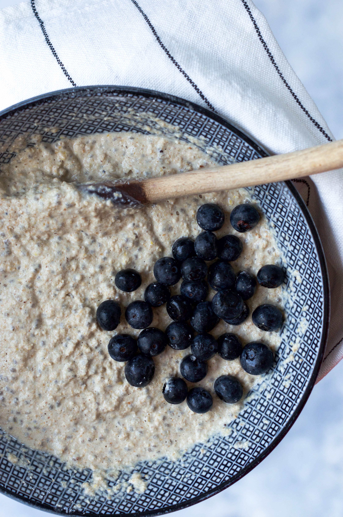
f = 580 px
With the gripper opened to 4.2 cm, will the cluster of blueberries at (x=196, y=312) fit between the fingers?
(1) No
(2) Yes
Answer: (1) No
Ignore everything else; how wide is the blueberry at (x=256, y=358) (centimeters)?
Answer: 1.6 cm
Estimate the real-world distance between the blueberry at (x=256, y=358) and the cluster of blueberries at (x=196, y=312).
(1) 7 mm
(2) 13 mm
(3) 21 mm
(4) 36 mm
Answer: (4) 36 mm
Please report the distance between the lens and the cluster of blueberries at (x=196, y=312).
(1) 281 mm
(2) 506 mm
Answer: (1) 281 mm
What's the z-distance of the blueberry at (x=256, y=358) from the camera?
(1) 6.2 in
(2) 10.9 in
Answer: (2) 10.9 in
